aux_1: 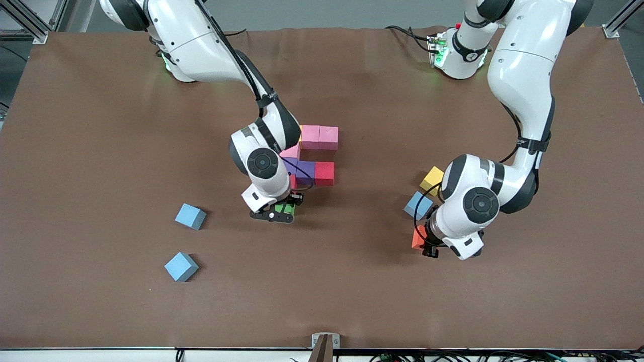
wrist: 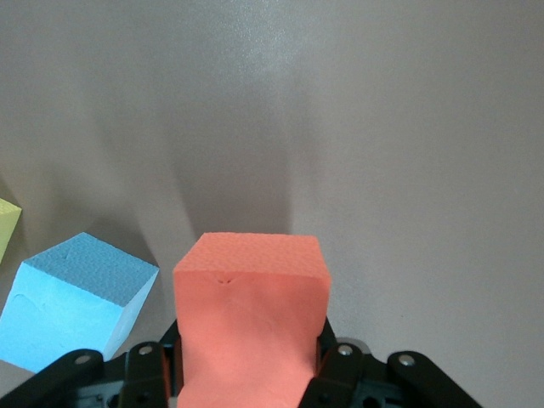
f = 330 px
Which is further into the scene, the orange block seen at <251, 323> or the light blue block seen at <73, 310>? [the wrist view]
I think the light blue block.
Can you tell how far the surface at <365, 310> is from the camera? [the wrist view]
Its depth is about 0.244 m.
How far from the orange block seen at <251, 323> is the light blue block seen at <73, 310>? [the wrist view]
The distance is about 0.117 m.
